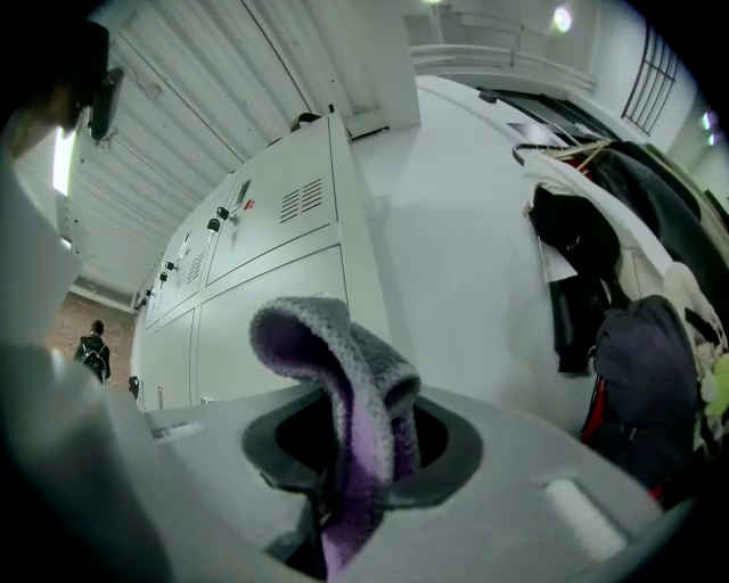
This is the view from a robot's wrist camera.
Q1. Determine the additional camera distance of the spot at (416, 268) over the spot at (295, 146). Report lengths in millimeters. Digits only.
A1. 314

Q2. i need the depth for the spot at (368, 236)
Report lengths in millimeters. Digits only.
A2. 158

Q3. Am I right that the spot at (279, 187) is closer to the camera than the spot at (423, 400), or not? Write 1 for yes and 0 for no.
A3. 0

